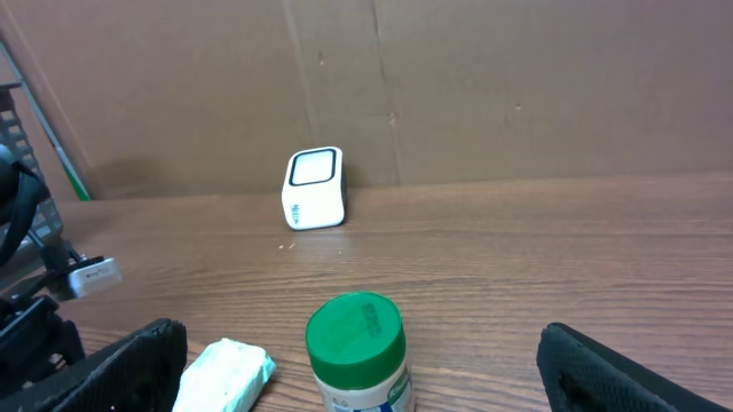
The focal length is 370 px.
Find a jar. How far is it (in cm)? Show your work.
Pixel: (355, 332)
Opposite edges: (311, 363), (406, 348)
Span in pixels = √((406 − 311)² + (363 − 348)²) = 96 px
Actual span ≈ 6.1 cm
Distance = focal length × actual span ÷ span in pixels = 370 × 6.1 ÷ 96 = 23.5 cm
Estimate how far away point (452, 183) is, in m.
0.617
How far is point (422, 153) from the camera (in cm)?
61.7
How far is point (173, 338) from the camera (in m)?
0.091
